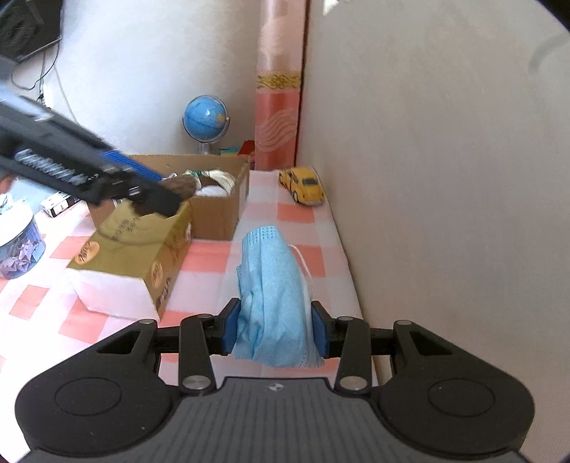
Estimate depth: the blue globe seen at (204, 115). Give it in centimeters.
99.0 centimeters
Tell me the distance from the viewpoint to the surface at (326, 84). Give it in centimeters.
45.0 centimeters
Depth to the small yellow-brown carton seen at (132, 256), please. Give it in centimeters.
20.7 centimeters
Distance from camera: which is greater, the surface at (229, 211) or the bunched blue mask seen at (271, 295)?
the surface at (229, 211)
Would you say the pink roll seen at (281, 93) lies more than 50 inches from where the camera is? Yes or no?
no
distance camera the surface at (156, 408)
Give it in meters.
0.044 meters
